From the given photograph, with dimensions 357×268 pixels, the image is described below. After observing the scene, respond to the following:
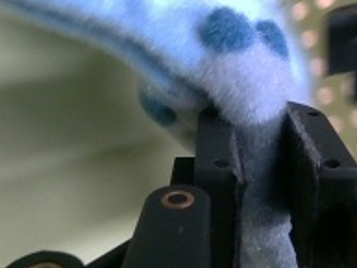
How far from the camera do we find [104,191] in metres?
0.166

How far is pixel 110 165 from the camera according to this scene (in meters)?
0.169

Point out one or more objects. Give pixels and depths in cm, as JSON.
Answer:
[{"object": "plush", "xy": [183, 28], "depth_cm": 8.2}]

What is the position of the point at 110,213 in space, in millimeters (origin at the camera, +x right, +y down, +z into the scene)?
(-27, 31, 166)

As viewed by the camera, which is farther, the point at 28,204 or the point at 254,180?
the point at 28,204

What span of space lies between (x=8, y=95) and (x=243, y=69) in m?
0.101

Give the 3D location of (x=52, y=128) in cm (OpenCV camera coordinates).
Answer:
(-4.7, -0.2, 15.8)

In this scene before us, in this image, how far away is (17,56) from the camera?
0.154 meters

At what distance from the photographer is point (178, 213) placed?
6.2 cm

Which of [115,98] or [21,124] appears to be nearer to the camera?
[21,124]

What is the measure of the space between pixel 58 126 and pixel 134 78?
40 mm

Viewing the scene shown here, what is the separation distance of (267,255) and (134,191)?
9.3 cm

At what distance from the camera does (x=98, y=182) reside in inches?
6.50

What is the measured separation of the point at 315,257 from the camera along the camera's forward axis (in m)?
0.071

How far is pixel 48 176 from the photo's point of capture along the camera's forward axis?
0.155 metres

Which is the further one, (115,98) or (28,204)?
(115,98)

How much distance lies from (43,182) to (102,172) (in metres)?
0.023

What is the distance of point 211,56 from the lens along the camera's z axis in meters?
0.082
